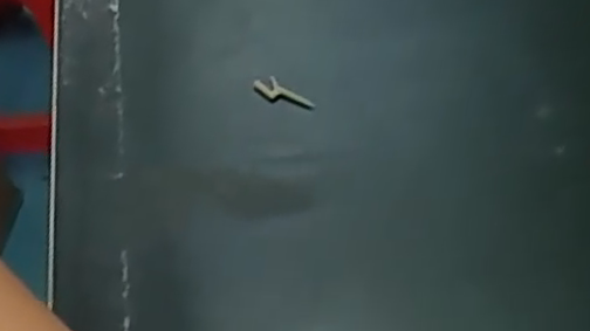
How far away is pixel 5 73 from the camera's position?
1371 millimetres

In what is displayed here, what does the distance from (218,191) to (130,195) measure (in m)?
0.04

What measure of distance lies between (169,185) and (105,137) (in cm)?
4.1

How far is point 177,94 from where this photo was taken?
350 mm

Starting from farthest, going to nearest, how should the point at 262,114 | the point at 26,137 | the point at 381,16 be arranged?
the point at 26,137 > the point at 381,16 > the point at 262,114

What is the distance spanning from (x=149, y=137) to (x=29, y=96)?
1.13 m

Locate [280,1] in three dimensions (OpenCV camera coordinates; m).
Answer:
(-0.007, -0.082, 0.383)

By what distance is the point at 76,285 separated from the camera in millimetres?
300

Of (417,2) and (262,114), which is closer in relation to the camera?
(262,114)

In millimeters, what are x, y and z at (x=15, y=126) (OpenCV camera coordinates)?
(-396, -55, 1090)

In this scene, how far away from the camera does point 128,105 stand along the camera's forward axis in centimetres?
34.7

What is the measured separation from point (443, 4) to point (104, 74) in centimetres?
16.6

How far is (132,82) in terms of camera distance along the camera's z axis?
35.5 centimetres

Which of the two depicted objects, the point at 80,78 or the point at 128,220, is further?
the point at 80,78

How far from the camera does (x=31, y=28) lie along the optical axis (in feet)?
4.45

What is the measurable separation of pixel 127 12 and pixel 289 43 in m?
0.08

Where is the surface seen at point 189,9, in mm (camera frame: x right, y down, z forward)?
(-53, -77, 382)

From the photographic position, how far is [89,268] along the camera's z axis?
0.985ft

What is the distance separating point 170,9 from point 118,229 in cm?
12.7

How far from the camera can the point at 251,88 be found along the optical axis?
34.7cm

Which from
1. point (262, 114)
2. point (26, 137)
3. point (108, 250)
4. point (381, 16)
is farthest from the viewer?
point (26, 137)

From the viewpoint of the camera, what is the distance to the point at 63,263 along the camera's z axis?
0.994ft

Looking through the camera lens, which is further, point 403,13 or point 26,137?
point 26,137
